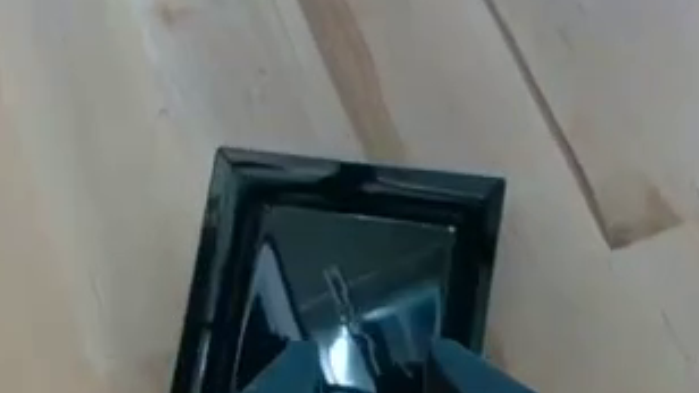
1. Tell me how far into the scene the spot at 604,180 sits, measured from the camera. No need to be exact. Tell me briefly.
About 18 centimeters.
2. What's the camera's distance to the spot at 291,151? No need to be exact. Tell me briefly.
Depth: 19 centimeters.
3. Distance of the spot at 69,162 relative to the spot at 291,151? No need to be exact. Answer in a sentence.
It comes to 6 centimeters.
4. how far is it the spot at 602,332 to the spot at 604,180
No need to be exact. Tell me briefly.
approx 4 centimeters
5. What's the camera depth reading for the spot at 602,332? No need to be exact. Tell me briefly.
17 centimeters.
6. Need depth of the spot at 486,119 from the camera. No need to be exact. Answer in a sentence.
That's 19 centimeters.
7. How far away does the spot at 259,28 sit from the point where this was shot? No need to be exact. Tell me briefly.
20 centimeters or so.
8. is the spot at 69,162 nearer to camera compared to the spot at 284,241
No.
